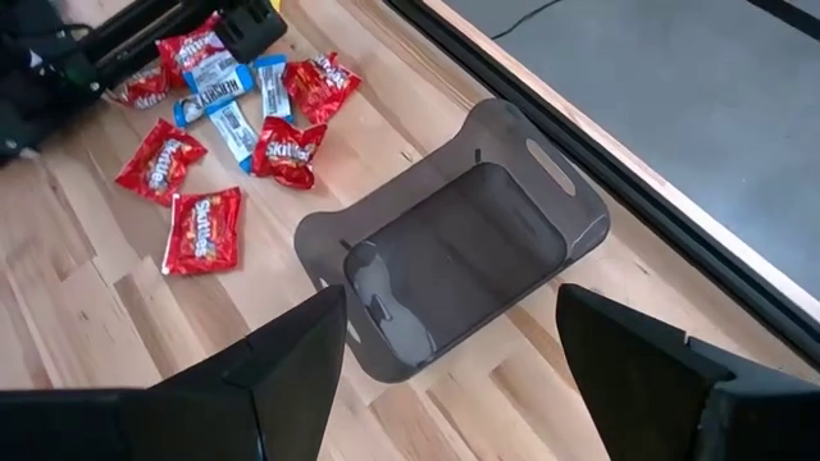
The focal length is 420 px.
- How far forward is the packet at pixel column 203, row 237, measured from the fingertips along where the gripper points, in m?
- Around 0.271 meters.
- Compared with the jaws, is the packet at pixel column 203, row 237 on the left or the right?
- Left.
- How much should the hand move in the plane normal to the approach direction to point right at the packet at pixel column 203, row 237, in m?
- Left by 0.216 meters, then down by 0.090 meters.
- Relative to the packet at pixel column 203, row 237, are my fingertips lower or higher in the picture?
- Lower.
